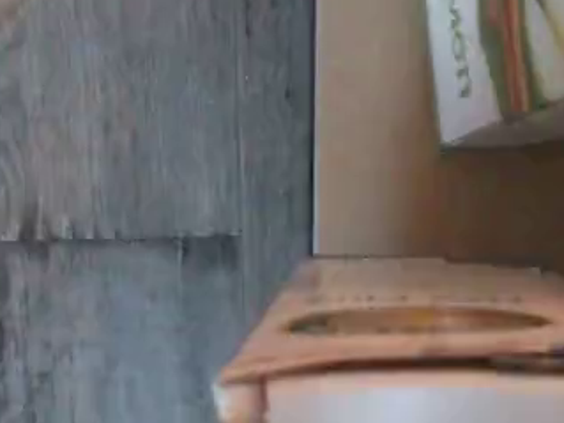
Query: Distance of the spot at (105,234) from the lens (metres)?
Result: roughly 0.403m
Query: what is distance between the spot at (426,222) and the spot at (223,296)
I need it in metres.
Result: roughly 0.107m
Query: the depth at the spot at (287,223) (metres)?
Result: roughly 0.404m
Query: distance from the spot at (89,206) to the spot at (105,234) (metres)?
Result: roughly 0.012m
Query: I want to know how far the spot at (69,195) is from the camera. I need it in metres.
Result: roughly 0.403m
